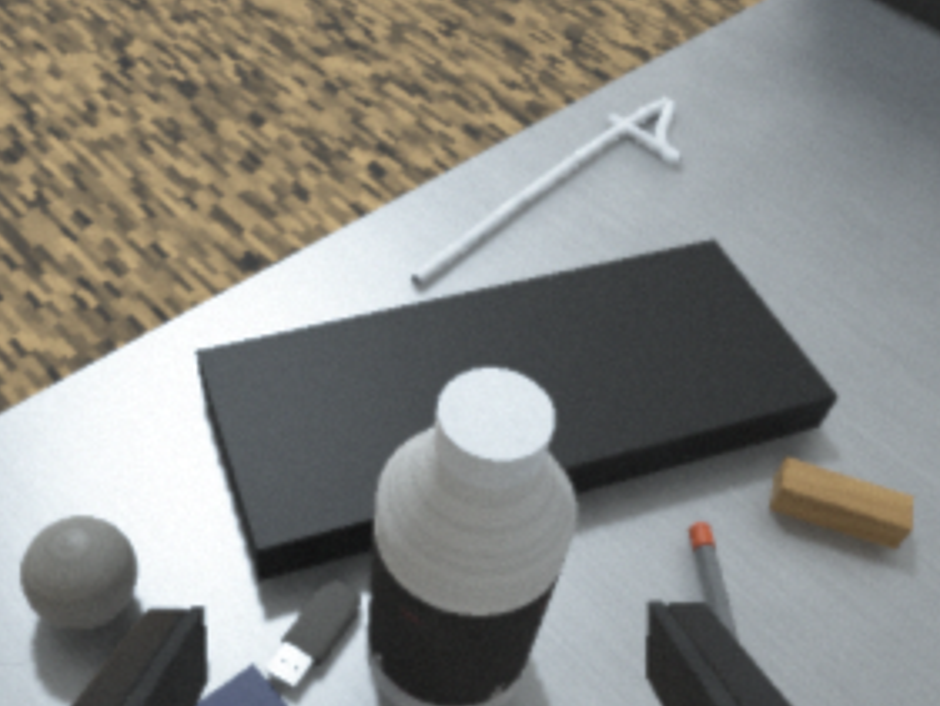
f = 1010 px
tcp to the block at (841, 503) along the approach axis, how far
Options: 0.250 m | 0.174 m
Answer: 0.250 m
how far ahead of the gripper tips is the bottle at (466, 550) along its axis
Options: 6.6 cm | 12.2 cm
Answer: 12.2 cm
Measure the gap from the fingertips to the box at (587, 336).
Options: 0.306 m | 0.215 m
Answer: 0.306 m
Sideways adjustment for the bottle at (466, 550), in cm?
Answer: right 1.2 cm
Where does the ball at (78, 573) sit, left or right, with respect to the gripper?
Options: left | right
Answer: left
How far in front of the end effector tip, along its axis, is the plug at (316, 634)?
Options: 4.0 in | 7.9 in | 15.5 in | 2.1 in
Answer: 7.9 in
